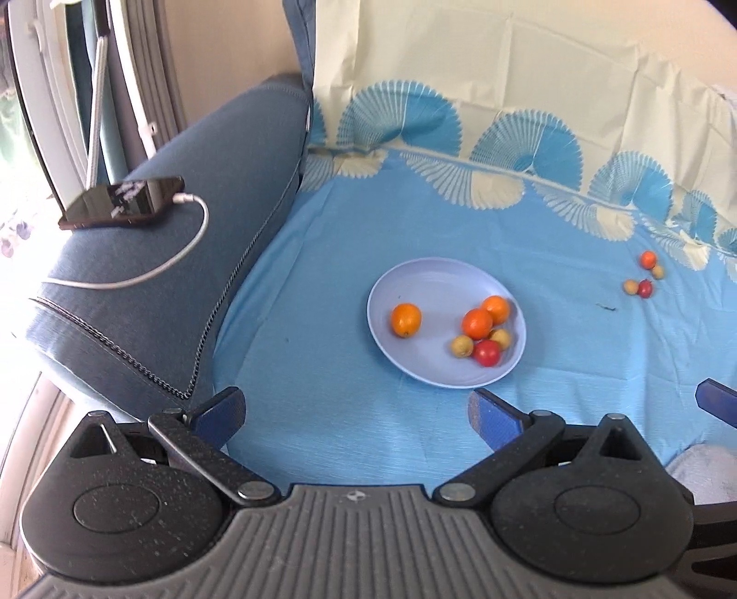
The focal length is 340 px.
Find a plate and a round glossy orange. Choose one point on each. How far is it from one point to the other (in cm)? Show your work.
Plate: pixel (443, 288), depth ≈ 44.9 cm
Round glossy orange: pixel (405, 317), depth ≈ 38.3 cm
Offset across the image ≈ 7.1 cm
Depth offset = 44.9 - 38.3 = 6.6 cm
Straight-line distance = √(offset across the image² + depth offset²) = √(7.1² + 6.6²) = 9.7 cm
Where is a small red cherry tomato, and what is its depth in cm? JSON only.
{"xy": [487, 352], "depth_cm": 36.4}
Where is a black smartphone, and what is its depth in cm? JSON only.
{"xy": [129, 202], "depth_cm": 29.0}
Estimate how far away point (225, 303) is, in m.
0.392
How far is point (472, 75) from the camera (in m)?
0.539
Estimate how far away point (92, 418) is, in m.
0.077
